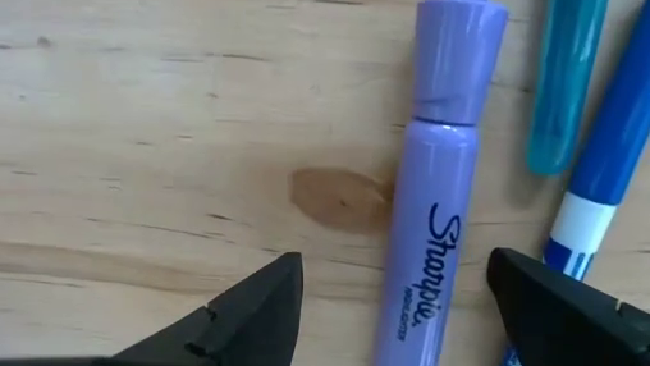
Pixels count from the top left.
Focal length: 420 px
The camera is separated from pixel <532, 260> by 9.1 cm.
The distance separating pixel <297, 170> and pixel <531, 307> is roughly 6.0 cm.
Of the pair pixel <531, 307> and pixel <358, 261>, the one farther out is pixel <358, 261>.
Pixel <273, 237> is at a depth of 10.6 cm.
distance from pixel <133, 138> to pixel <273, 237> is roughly 4.0 cm
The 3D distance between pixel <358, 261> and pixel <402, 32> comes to 5.5 cm.
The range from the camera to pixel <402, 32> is 8.8 cm.
